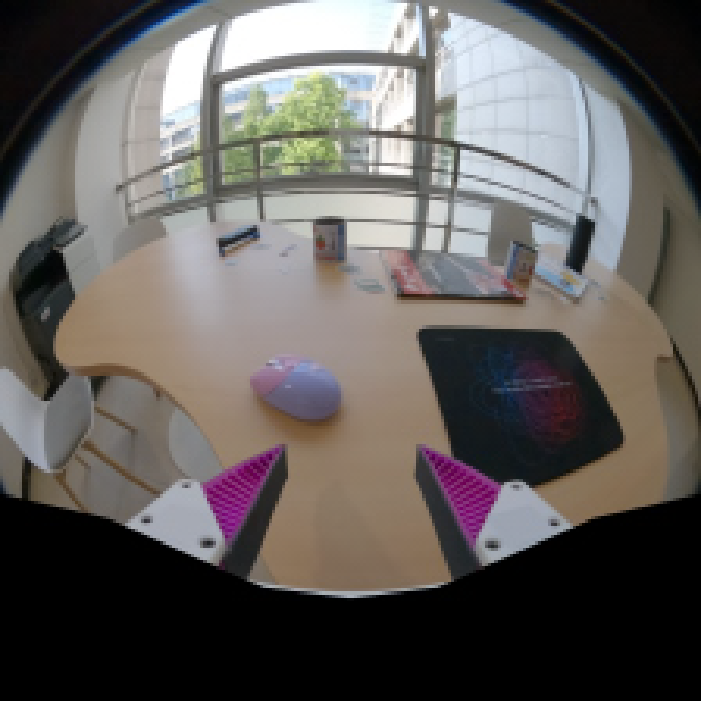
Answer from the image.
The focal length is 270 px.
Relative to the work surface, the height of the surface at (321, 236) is 5.7 cm.
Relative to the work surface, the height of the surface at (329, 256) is 1.6 cm.
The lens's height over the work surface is 22.9 cm.
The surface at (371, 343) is 0.0 cm above the work surface.
